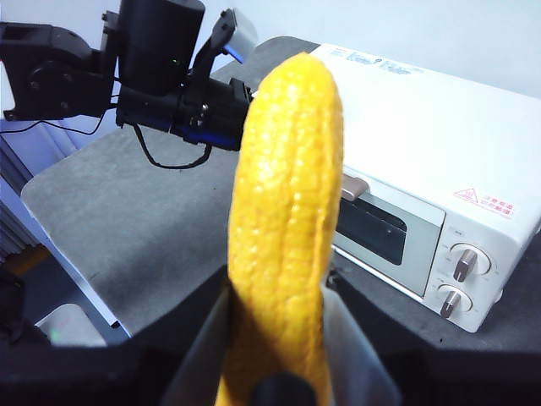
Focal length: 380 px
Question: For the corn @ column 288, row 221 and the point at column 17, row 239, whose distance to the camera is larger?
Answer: The point at column 17, row 239 is further.

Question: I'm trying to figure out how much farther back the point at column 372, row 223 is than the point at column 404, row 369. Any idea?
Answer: Roughly 376 millimeters farther from the camera.

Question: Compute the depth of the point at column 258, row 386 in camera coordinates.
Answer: Approximately 110 millimeters.

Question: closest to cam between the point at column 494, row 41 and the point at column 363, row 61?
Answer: The nearer one is the point at column 363, row 61.

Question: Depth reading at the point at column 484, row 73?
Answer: Roughly 775 millimeters.

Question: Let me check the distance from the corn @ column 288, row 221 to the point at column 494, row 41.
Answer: My estimate is 799 millimeters.

